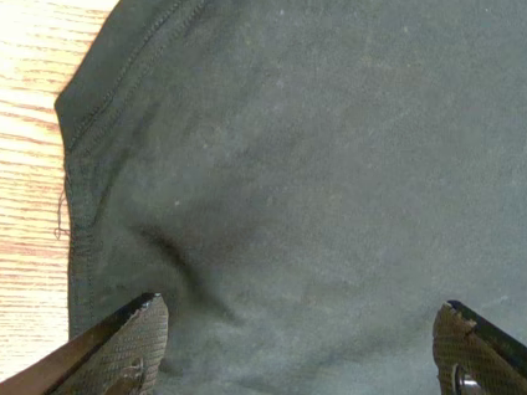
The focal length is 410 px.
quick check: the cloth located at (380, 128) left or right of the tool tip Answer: Right.
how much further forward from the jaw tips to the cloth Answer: ~141 millimeters.
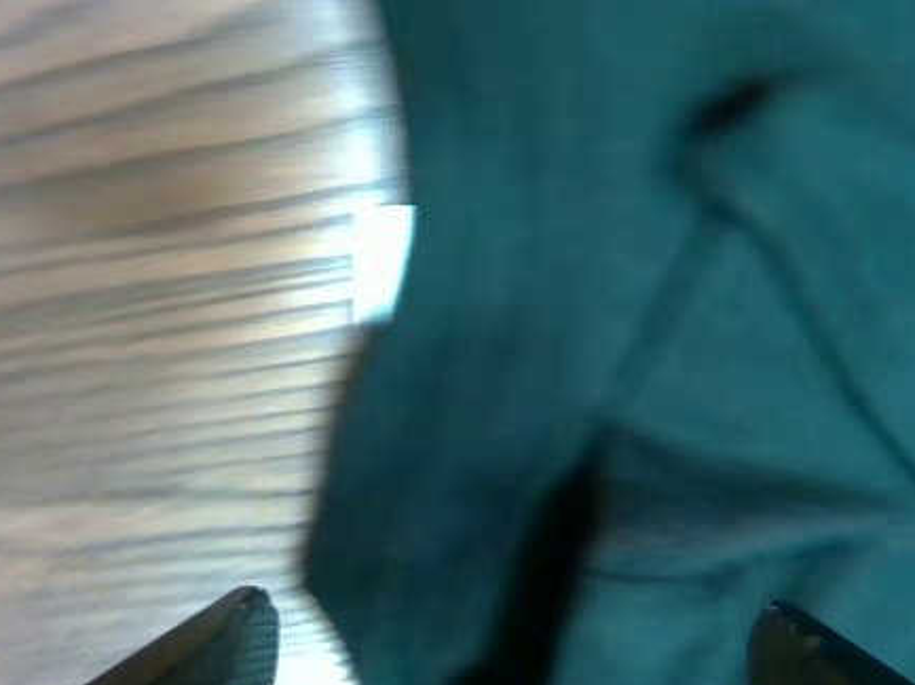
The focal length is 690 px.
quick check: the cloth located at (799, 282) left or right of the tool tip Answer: Right.
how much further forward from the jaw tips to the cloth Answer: ~98 millimeters.
